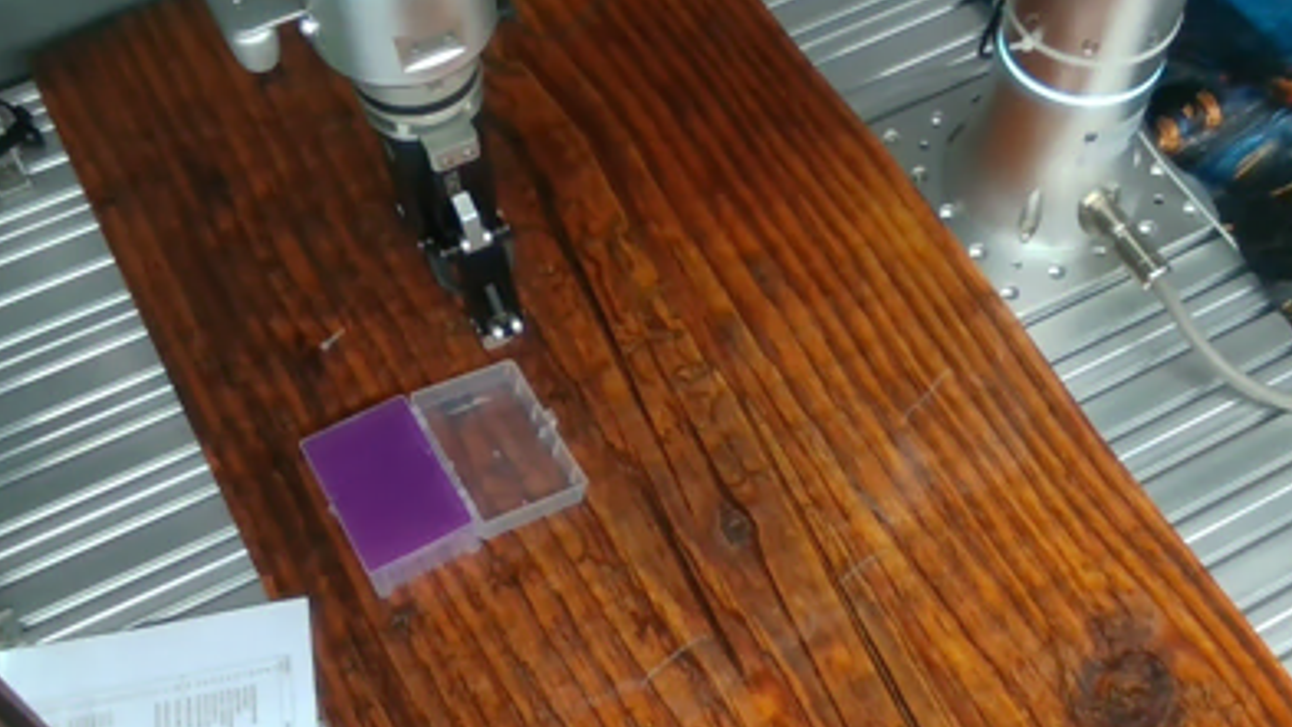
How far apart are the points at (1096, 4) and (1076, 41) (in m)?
0.036
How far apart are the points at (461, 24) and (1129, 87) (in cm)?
55.3
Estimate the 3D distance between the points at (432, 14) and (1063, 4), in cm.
49.3
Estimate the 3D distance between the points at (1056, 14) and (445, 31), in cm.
48.6
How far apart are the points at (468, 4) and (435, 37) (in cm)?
2.3
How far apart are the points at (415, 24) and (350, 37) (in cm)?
3.4
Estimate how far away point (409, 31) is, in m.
0.735
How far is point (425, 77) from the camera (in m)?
0.764
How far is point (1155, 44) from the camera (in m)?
1.070
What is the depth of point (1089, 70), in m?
1.077
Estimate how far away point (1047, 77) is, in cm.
109.7
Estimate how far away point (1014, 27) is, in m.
1.099
